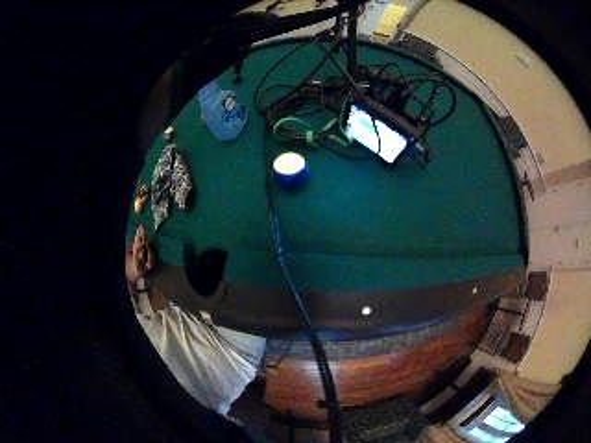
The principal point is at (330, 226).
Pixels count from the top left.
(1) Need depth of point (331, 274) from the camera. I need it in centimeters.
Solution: 21.1 cm
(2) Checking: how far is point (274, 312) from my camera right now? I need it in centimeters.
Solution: 19.2 cm
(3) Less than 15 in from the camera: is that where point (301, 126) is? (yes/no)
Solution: Yes
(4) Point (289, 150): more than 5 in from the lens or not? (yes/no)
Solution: Yes
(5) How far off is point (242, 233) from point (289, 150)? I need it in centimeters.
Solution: 18.9 cm
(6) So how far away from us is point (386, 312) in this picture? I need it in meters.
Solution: 0.203 m
